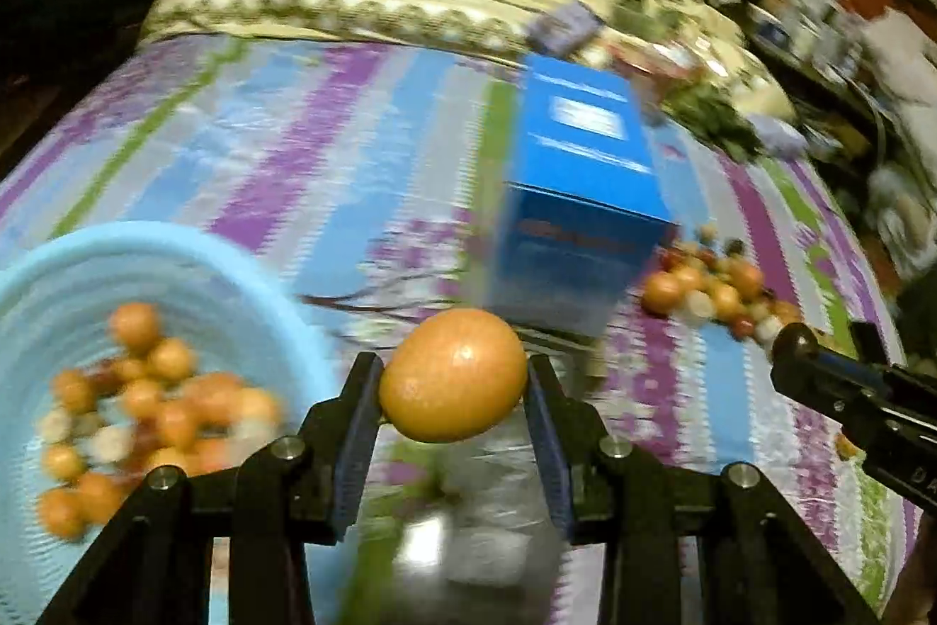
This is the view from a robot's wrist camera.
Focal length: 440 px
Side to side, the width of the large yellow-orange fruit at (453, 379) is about four centimetres.
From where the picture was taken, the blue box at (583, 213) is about nineteen centimetres away.
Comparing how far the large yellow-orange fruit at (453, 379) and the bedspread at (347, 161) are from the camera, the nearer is the large yellow-orange fruit.
